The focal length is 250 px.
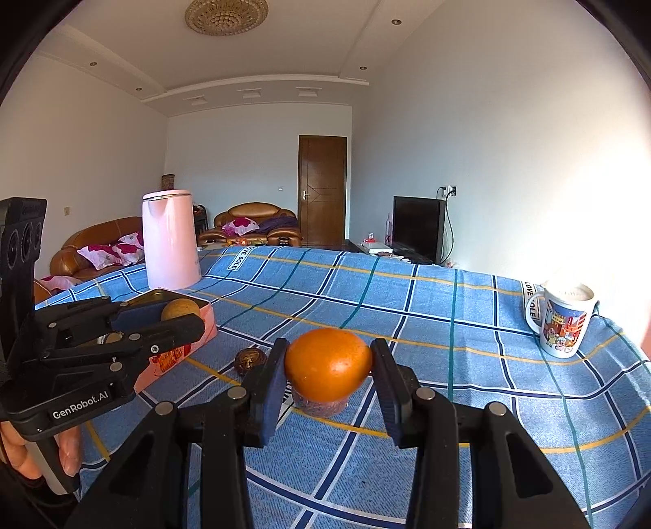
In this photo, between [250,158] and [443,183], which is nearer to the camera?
[443,183]

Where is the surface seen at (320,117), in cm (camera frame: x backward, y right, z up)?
(-386.4, -14.8, 295.8)

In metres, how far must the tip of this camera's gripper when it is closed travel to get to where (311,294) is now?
0.319

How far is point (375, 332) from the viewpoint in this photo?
1.101 ft

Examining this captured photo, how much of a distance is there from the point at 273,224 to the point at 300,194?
104.5 cm

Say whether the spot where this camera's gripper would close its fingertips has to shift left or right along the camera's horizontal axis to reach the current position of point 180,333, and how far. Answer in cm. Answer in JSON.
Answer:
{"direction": "left", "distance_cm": 8.9}

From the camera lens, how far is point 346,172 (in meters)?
4.304

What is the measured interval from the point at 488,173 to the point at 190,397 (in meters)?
1.622

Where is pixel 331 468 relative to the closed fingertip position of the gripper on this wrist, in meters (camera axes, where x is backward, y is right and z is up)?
(-0.018, 0.001, -0.102)

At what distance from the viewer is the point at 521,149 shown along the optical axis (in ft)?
2.829

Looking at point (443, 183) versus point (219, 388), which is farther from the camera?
point (443, 183)

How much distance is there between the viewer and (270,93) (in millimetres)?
3220

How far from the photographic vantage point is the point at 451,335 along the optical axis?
12.62 inches

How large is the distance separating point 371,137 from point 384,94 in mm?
713

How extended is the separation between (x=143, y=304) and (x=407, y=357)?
0.907 ft

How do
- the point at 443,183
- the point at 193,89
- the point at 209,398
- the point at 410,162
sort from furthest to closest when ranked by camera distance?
the point at 193,89 → the point at 410,162 → the point at 443,183 → the point at 209,398

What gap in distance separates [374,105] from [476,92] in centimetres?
216.5

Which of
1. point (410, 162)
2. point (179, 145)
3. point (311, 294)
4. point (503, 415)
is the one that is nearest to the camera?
point (503, 415)

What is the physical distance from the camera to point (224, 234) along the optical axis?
3.313 metres

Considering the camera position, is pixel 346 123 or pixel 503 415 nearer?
pixel 503 415

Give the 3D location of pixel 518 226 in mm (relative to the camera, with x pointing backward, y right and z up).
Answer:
(-1002, 983, 278)

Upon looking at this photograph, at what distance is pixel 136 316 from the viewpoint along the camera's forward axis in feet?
0.434

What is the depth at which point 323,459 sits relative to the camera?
0.510 ft

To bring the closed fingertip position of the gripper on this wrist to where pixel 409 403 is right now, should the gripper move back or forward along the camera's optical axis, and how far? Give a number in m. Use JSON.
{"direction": "back", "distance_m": 0.058}

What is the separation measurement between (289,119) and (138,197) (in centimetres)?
289.4

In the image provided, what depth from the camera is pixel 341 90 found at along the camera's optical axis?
3166 mm

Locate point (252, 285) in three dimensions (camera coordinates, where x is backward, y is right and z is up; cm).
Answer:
(-49.4, -15.5, -1.0)
